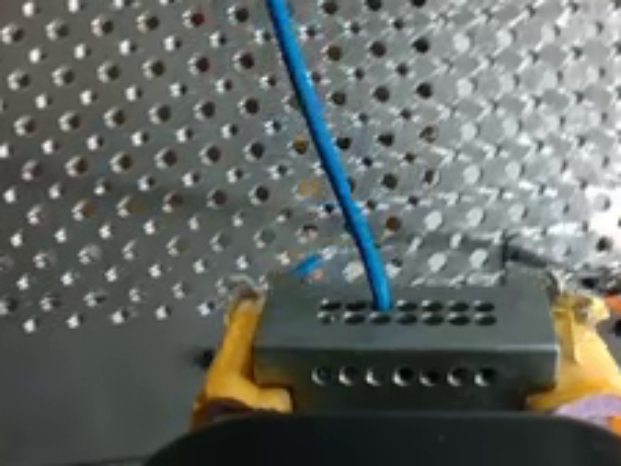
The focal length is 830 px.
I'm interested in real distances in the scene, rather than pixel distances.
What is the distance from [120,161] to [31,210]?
0.156ft

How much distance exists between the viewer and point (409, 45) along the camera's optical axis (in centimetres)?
39.8

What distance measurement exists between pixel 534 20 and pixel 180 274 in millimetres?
208

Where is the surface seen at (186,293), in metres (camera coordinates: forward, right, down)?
(0.419, -0.061, 0.030)

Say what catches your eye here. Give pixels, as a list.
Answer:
- thin blue cable (321, 144)
- dark grey rectangular connector (401, 332)

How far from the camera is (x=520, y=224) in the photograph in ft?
1.312

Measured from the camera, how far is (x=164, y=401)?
0.421 meters

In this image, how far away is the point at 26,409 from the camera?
427 mm

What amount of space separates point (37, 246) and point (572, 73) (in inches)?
10.61

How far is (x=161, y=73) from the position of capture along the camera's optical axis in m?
0.407

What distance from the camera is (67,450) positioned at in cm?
42.7

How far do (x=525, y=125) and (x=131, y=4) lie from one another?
0.193 m

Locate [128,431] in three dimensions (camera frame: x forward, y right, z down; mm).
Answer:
(424, -90, 100)

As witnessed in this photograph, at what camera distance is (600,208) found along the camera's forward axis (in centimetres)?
39.6

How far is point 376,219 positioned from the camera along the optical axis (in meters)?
0.405
